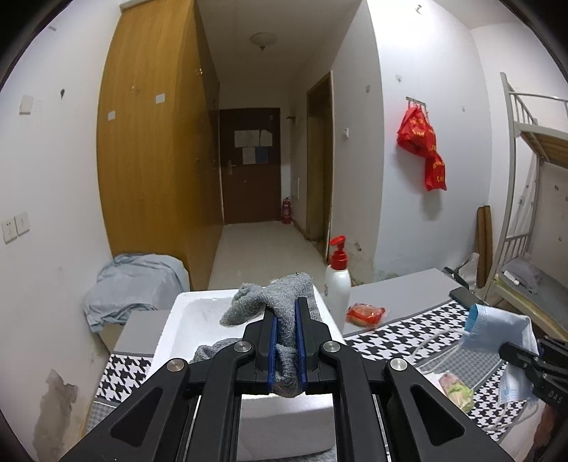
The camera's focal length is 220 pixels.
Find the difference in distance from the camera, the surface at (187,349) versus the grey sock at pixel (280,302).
10 centimetres

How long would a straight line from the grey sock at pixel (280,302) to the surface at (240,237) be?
316 centimetres

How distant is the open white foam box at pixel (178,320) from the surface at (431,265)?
201 centimetres

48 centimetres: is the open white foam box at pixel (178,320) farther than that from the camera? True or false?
False

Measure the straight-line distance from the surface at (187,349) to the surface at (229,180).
369 centimetres

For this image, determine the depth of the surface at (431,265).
163 centimetres

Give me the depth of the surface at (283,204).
379 centimetres

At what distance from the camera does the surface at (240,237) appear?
319 centimetres

